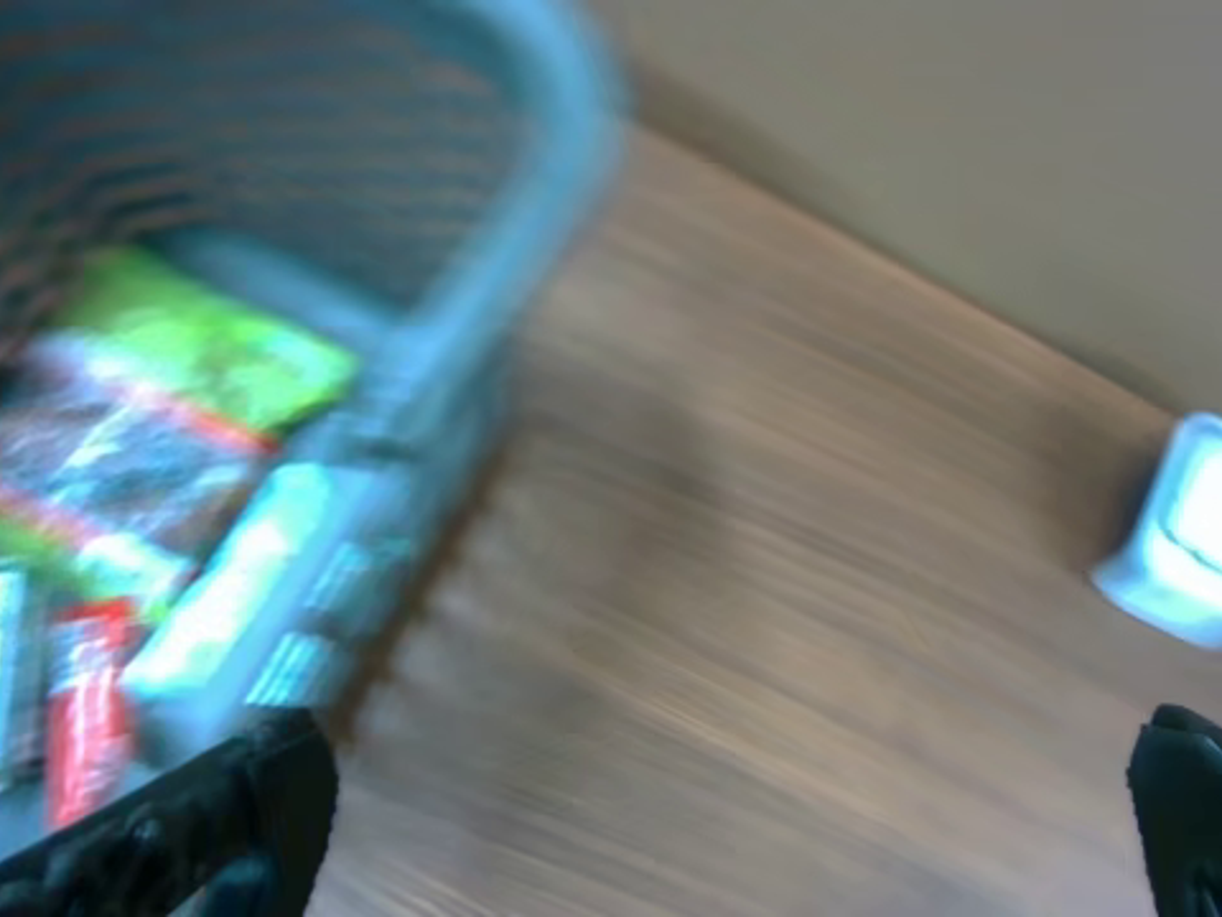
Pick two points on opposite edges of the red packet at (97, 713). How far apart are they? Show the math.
True size ≈ 3.5 cm
Edge pixels: (49, 713), (128, 713)
Size in pixels = 128 - 49 = 79 px
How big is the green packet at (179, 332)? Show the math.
True size ≈ 14.1 cm
Edge pixels: (79, 283), (323, 404)
Size in pixels = √((323 - 79)² + (404 - 283)²) = 272 px
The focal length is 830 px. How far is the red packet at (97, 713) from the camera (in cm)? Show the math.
Distance from the camera = focal length · true size / size in pixels = 830 · 3.5 / 79 = 36.8 cm
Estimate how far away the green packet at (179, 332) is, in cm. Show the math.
Distance from the camera = focal length · true size / size in pixels = 830 · 14.1 / 272 = 43.0 cm
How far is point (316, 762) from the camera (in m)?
0.093
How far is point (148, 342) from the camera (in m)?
0.433
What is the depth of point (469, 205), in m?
0.371
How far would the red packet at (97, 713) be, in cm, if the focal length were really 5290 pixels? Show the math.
Distance from the camera = focal length · true size / size in pixels = 5290 · 3.5 / 79 = 234.4 cm
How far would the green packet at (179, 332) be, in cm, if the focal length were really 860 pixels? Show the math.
Distance from the camera = focal length · true size / size in pixels = 860 · 14.1 / 272 = 44.6 cm
